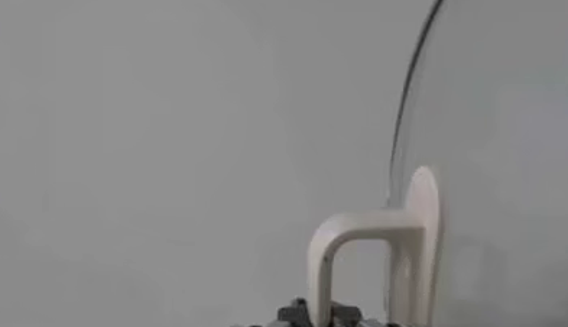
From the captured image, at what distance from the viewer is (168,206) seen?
0.62m

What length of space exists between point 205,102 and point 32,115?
0.23m

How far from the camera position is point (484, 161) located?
0.56 meters

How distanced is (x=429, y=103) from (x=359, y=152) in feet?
0.33

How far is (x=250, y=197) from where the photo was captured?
606 mm

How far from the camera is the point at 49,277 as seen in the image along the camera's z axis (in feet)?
2.22

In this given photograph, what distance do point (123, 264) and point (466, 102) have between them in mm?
493

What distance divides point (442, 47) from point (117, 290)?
21.04 inches

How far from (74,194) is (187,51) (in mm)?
248

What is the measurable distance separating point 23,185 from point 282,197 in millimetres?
349

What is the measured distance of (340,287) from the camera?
2.066ft

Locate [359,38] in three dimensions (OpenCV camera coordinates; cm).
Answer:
(8.4, -13.9, 54.1)

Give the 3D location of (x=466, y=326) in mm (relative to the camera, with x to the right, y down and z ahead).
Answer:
(246, 218, 619)

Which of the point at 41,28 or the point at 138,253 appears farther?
the point at 138,253

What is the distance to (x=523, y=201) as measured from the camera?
568mm

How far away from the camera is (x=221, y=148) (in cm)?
59.3

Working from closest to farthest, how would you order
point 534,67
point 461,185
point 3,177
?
point 534,67 → point 461,185 → point 3,177

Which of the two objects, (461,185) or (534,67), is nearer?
(534,67)

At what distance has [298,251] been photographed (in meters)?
0.62

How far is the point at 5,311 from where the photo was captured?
0.70m

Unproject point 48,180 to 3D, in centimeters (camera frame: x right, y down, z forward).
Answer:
(-31.2, 2.3, 63.2)

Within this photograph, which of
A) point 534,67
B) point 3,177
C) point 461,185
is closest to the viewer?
point 534,67
